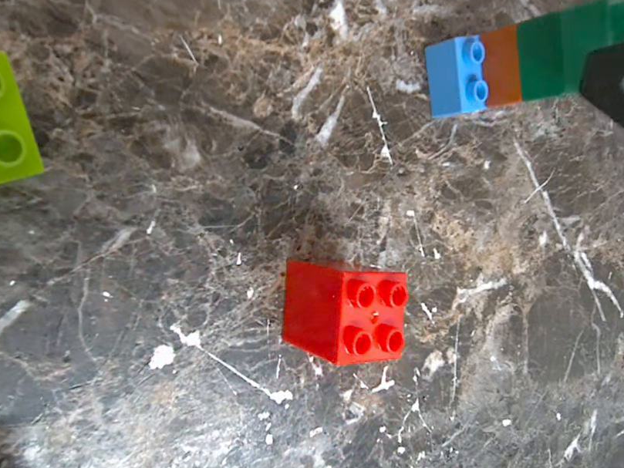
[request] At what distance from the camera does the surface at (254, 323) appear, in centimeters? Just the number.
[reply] 20.8
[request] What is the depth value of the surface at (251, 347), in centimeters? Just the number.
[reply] 20.8
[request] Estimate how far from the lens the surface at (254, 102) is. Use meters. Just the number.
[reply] 0.203
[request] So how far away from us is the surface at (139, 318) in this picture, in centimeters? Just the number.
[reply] 18.1
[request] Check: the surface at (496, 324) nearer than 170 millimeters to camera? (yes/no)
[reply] no
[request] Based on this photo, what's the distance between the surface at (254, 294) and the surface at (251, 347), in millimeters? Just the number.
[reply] 20
